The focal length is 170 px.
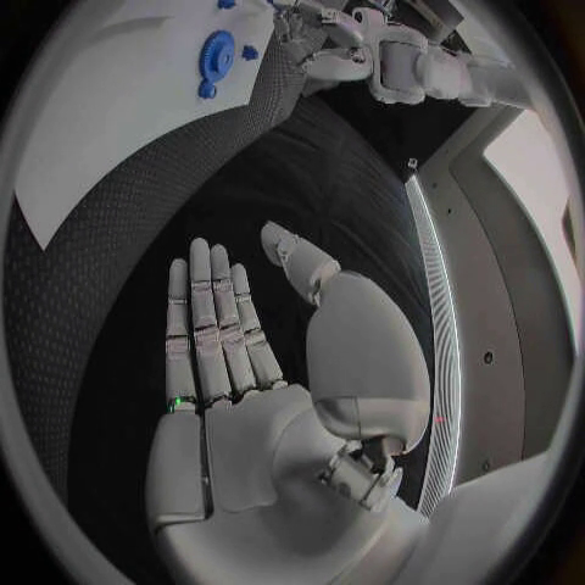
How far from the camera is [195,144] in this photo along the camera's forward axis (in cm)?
20.1

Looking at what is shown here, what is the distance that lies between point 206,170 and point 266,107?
0.842 ft

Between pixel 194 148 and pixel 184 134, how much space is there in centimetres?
4.0

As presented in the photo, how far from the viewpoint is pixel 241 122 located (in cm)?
29.5

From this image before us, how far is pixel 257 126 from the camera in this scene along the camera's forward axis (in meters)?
0.383

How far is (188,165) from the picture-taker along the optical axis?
0.214 m

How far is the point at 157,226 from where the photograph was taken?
0.695ft

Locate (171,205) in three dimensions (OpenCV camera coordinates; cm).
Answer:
(-19.9, -11.9, 22.4)

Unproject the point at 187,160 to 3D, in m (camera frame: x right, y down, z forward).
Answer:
(-0.163, -0.172, 0.204)

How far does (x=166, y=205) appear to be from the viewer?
0.210 meters

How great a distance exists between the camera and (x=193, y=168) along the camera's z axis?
0.232 meters

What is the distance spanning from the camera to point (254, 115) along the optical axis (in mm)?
322

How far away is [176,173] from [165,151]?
48 millimetres

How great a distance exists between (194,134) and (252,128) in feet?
0.833

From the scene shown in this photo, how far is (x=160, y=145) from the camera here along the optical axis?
136 millimetres

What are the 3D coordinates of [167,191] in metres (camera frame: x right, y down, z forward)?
(-0.188, -0.126, 0.198)
